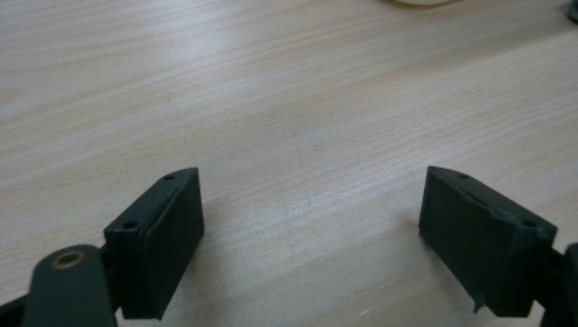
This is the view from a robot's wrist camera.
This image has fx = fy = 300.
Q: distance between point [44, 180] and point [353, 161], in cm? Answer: 12.1cm
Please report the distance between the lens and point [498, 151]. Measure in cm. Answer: 12.2cm
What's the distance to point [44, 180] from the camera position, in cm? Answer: 11.3cm
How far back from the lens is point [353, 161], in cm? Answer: 11.9cm
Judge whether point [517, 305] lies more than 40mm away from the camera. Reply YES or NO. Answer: YES
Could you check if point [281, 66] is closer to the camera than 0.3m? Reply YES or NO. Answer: YES
